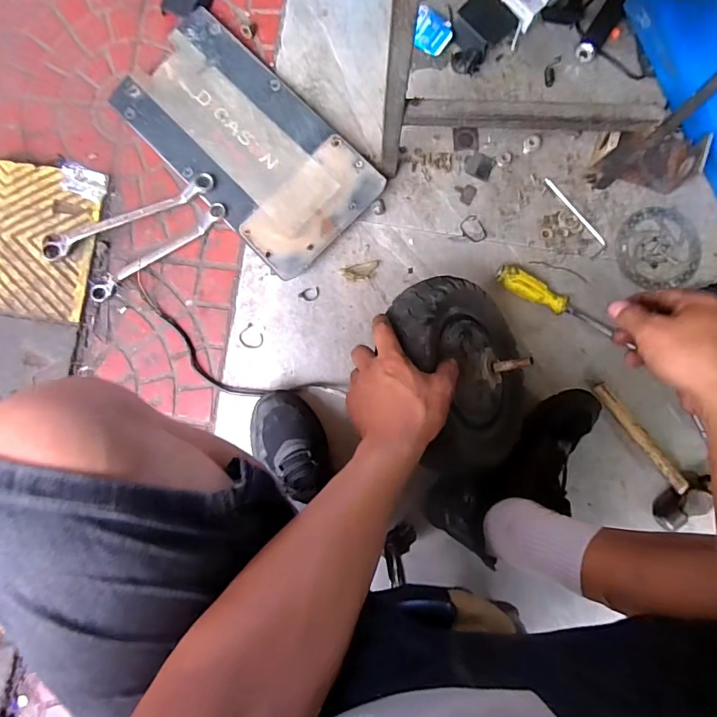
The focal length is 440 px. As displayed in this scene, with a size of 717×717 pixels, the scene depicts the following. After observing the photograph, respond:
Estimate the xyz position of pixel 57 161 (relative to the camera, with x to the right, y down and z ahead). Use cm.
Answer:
(-51.5, -33.8, 75.7)

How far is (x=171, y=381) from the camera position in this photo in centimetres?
70.8

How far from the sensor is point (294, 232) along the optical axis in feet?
2.243

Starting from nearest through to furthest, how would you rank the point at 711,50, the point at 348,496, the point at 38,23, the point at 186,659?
1. the point at 186,659
2. the point at 348,496
3. the point at 711,50
4. the point at 38,23

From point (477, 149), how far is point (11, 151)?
2.657 ft

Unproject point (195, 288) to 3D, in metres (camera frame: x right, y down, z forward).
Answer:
(-0.261, -0.112, 0.709)

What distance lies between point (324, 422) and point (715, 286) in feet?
2.116

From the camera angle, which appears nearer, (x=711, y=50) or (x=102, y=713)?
(x=102, y=713)

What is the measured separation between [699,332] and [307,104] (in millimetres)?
628

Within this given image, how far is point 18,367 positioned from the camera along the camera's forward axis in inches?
28.00

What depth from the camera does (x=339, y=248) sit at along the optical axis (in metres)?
0.707

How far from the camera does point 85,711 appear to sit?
0.849ft

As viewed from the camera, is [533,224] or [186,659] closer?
[186,659]

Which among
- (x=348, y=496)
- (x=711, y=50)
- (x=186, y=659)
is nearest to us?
(x=186, y=659)

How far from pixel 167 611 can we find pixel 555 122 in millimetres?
643

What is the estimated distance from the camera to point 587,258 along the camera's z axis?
2.339 ft

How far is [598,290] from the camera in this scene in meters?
0.706

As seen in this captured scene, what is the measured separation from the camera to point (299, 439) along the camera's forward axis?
2.084 ft

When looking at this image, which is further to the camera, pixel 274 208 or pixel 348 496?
pixel 274 208

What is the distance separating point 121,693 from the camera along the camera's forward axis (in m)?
0.260

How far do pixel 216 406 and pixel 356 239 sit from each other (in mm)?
344

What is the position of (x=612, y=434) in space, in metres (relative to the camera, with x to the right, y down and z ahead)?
(0.400, 0.121, 0.699)

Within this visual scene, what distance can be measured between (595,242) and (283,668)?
0.721 m
